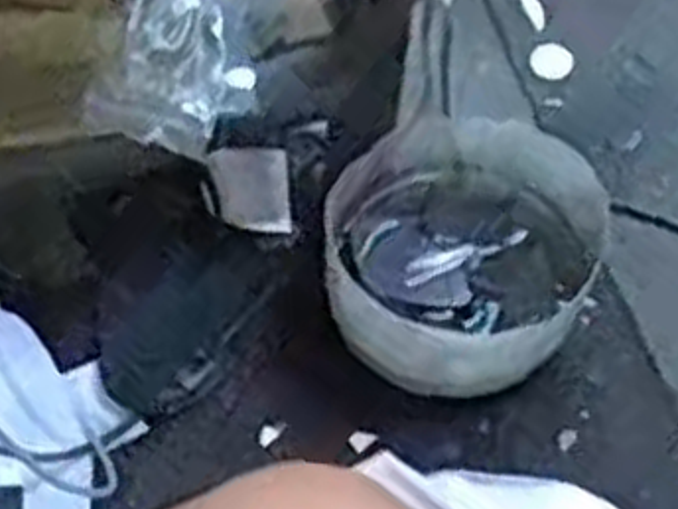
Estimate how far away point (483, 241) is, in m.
0.796
